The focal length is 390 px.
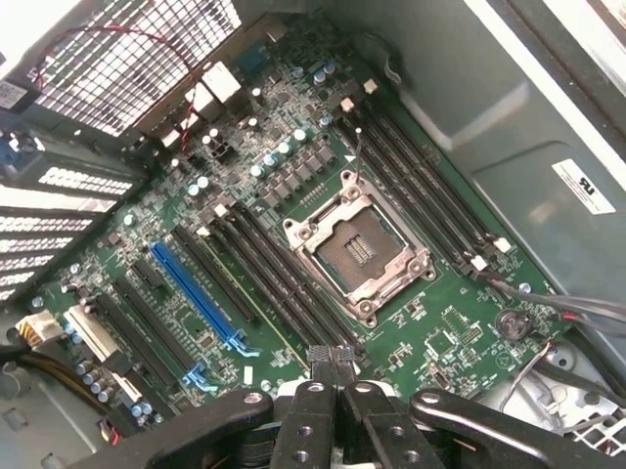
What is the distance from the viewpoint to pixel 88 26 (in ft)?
0.557

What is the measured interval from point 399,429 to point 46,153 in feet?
0.665

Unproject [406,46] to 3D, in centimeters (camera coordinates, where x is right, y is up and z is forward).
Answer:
(5.5, 11.3, 22.3)

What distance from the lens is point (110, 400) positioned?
11.77 inches

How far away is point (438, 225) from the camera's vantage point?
0.909 feet

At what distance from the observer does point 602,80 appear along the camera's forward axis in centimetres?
12.9

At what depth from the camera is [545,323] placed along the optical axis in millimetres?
279

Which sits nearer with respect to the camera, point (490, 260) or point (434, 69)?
point (434, 69)

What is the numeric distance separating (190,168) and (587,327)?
31.9cm

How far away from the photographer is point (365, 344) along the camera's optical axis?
0.940 ft

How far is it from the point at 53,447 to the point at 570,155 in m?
0.343

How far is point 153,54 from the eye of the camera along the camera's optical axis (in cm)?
21.3

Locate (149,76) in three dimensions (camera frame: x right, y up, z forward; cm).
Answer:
(-9.7, 9.7, 22.7)

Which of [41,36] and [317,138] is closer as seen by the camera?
[41,36]

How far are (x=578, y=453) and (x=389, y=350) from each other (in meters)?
0.211

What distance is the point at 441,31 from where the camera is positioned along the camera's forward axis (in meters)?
0.183

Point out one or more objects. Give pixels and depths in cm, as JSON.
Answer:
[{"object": "motherboard", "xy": [293, 225], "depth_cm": 28.6}]
